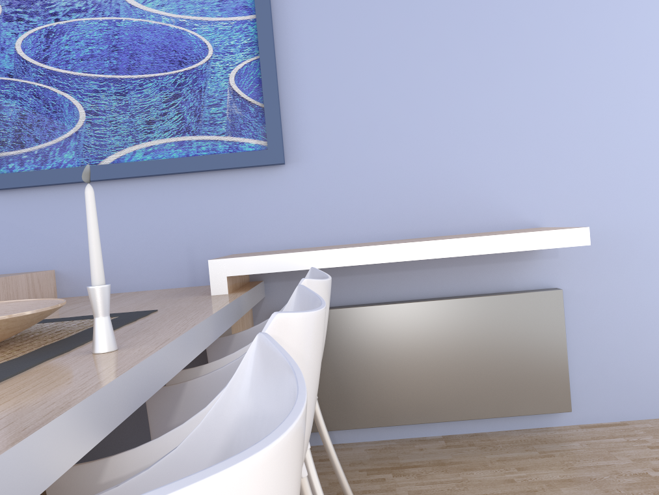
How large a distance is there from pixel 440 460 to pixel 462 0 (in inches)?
72.5

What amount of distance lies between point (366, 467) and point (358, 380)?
13.2 inches

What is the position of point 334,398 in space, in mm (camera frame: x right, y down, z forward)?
(21, 617, 2364)

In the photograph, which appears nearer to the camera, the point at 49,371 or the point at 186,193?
the point at 49,371

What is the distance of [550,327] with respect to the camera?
91.9 inches

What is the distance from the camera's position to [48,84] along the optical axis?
2.36 metres

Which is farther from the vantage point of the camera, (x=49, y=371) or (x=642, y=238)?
(x=642, y=238)

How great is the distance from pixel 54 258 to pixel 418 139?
162 cm

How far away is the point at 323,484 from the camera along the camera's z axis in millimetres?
2066

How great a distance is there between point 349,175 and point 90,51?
1.17m

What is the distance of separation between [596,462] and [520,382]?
40 cm

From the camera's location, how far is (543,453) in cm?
217

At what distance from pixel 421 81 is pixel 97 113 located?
4.39 feet

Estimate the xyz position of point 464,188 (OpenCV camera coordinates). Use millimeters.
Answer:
(561, -246, 2405)

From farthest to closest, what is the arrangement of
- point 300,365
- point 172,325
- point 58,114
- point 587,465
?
point 58,114 > point 587,465 > point 172,325 > point 300,365

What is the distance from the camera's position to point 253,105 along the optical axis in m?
2.34

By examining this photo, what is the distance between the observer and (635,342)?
2410mm

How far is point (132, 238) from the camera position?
96.1 inches

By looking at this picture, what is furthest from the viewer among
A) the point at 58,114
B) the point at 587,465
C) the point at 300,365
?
the point at 58,114

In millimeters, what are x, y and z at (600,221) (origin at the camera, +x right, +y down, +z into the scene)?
(1128, -110, 2398)

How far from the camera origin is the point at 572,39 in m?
2.38

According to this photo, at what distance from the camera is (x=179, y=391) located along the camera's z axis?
130cm

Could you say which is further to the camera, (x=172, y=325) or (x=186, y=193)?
(x=186, y=193)
